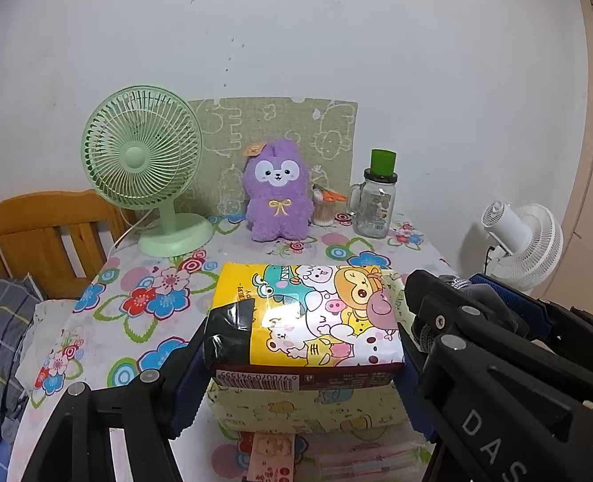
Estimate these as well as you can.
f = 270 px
- relative depth the spot at pixel (270, 102) wrt the spot at pixel (295, 360) (cm): 46
- the spot at pixel (240, 89) distance from viewpoint (cm): 53
- straight-line distance the spot at pixel (295, 360) to the spot at pixel (339, 443) (cm): 21
- the spot at pixel (374, 27)/the spot at pixel (308, 293) closer to camera: spot at pixel (308, 293)
